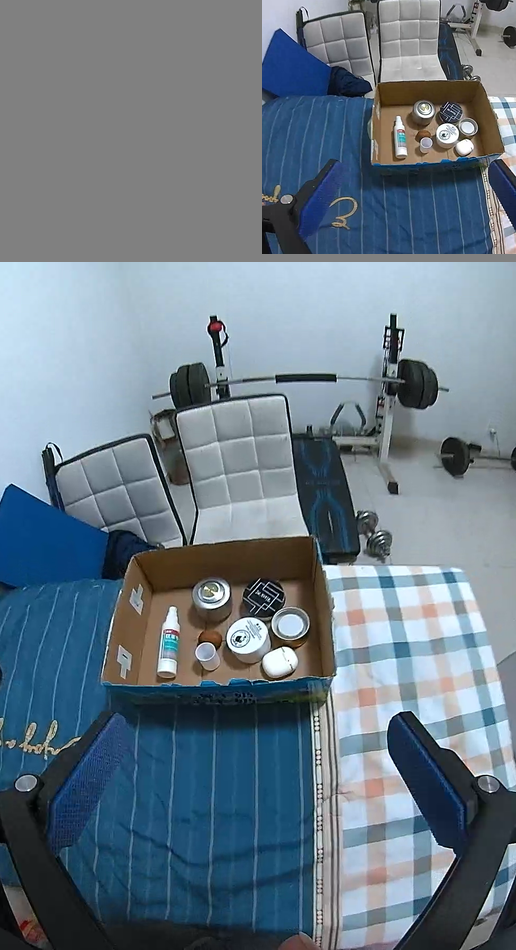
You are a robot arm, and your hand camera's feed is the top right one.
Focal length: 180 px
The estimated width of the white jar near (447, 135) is 2.6 in.
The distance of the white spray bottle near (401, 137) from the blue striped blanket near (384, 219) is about 9.1 in.
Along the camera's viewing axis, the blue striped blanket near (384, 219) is 15.9 in out.
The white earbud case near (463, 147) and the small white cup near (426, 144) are 4.3 in apart.
